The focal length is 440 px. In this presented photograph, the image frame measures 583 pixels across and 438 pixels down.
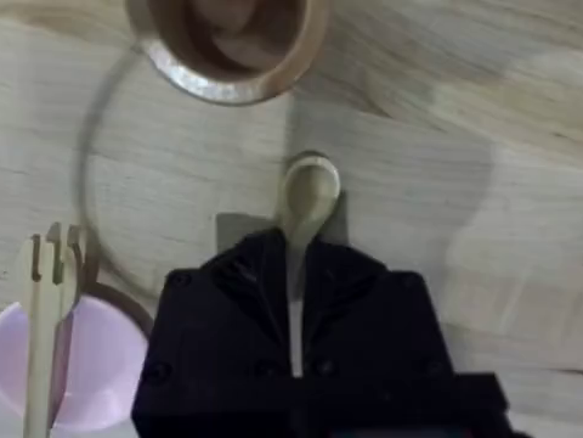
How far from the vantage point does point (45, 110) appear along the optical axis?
0.599ft

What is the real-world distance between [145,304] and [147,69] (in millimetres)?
109

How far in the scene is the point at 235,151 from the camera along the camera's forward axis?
0.630 feet

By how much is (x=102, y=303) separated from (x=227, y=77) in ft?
0.421

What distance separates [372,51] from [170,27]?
87mm

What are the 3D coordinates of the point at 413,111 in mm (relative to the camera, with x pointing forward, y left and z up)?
(190, -52, 46)

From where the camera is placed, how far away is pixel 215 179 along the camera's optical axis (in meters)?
0.196

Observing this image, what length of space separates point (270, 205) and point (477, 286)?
111 mm

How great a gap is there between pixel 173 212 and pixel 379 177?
94 millimetres

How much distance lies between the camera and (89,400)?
0.226 m

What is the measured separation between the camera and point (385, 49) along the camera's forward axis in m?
0.180

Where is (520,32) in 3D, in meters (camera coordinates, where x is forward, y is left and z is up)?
(0.181, -0.094, 0.076)

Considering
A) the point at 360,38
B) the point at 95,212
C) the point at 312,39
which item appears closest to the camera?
the point at 312,39

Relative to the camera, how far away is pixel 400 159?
0.197 m

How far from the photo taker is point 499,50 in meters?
0.183

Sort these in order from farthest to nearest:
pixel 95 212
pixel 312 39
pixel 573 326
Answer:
pixel 573 326 > pixel 95 212 > pixel 312 39

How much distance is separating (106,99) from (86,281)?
0.085m

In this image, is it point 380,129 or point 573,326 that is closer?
point 380,129

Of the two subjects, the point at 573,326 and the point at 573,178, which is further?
the point at 573,326

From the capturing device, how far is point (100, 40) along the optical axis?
174 mm

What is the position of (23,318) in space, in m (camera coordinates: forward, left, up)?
(0.205, 0.123, -0.046)

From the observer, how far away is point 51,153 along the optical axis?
0.189 meters

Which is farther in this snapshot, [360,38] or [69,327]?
[69,327]
